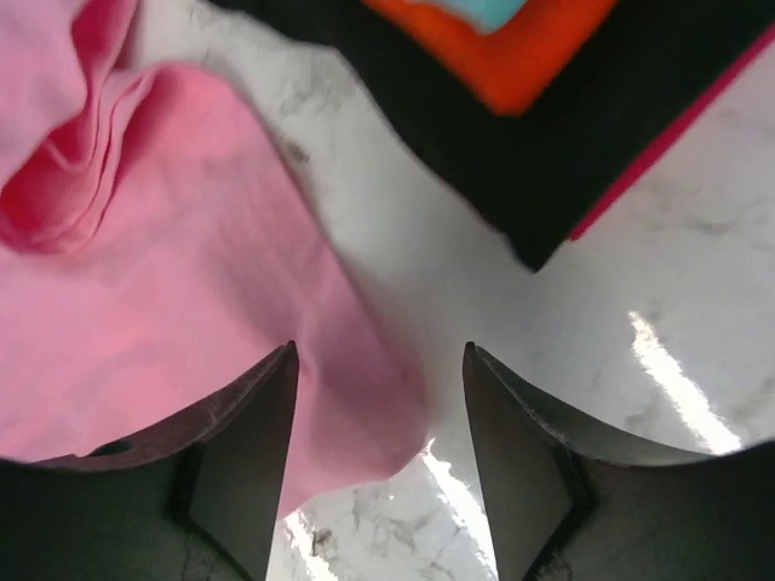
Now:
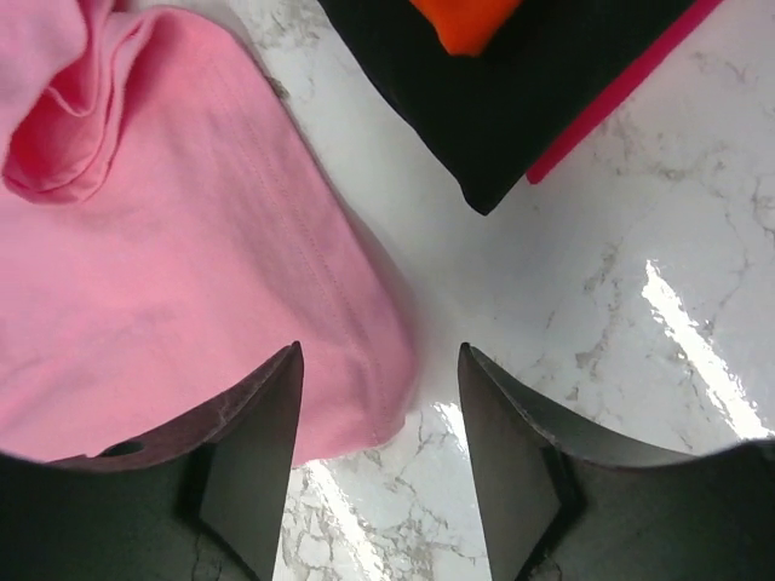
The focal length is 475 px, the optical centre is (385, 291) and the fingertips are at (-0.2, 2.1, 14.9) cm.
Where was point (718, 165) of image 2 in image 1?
[758, 218]
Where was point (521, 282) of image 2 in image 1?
[561, 342]
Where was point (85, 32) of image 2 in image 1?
[85, 88]
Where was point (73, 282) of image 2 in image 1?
[59, 335]
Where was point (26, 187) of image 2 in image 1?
[13, 241]
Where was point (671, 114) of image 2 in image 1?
[706, 170]
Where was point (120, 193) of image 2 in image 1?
[111, 244]
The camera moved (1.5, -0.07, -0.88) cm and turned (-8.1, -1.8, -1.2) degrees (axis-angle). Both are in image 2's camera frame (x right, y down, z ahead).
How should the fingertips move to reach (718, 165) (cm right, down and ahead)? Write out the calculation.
Same point in image 1: (758, 218)
Lens distortion: small
With the camera's turn undone = (758, 218) rotated by (8.1, 1.8, 1.2) degrees = (798, 153)
Parallax in x = 798 - 718 = 80 px
Pixels from centre = 798 - 385 = 413 px
Depth = (focal length * move right - pixels from centre * move ahead) / parallax = (475 * 1.5 - 413 * (-0.88)) / 80 = (712.5 - (-363.44)) / 80 = 1075.94 / 80 = 13.4 cm
Right of the camera ≈ 9.5 cm
Down from the camera ≈ -3.7 cm
Offset = (right, down, depth) - fingertips = (9.5, -3.7, 13.4) - (-0.2, 2.1, 14.9) = (9.7, -5.8, -1.5) cm
Is that point where the fingertips would close? no
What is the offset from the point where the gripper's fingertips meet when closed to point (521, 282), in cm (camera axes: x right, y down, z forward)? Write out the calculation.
Same point in image 1: (561, 342)
Lens distortion: small
With the camera's turn undone = (561, 342) rotated by (8.1, 1.8, 1.2) degrees = (577, 279)
Parallax in x = 577 - 521 = 56 px
Pixels from centre = 577 - 385 = 192 px
Depth = (focal length * move right - pixels from centre * move ahead) / parallax = (475 * 1.5 - 192 * (-0.88)) / 56 = (712.5 - (-168.96)) / 56 = 881.46 / 56 = 15.7 cm
Right of the camera = (x - centre x) * depth / focal length = (521 - 385) * 15.7 / 475 = 4.5 cm
Down from the camera = (y - centre y) * depth / focal length = (282 - 291) * 15.7 / 475 = -0.3 cm
Offset = (right, down, depth) - fingertips = (4.5, -0.3, 15.7) - (-0.2, 2.1, 14.9) = (4.7, -2.4, 0.8) cm
Is that point where the fingertips would close? no
